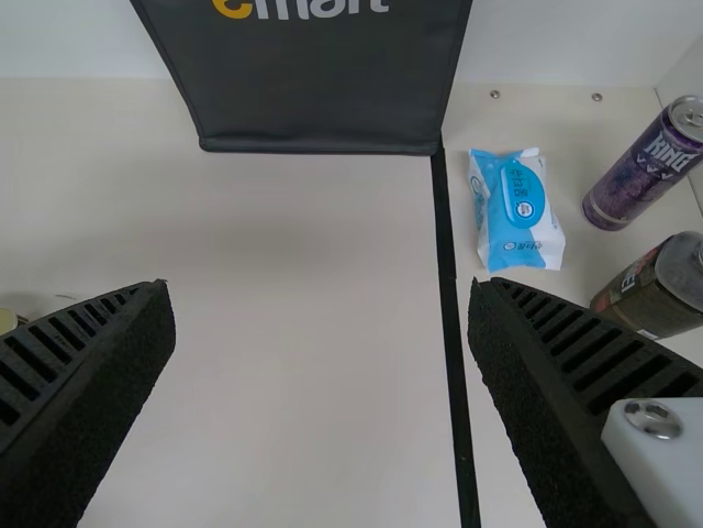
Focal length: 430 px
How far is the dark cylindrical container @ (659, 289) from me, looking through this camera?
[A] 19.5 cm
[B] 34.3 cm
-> [B] 34.3 cm
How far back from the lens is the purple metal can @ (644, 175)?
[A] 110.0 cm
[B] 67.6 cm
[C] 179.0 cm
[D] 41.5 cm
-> [D] 41.5 cm
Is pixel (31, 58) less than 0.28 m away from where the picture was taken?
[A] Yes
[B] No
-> [B] No
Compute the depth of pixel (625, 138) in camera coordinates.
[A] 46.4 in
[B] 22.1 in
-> [B] 22.1 in
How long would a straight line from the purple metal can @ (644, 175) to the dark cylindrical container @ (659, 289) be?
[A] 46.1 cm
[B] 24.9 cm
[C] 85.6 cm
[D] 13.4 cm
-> [D] 13.4 cm
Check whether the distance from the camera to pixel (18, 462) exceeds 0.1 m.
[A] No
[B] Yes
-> [A] No
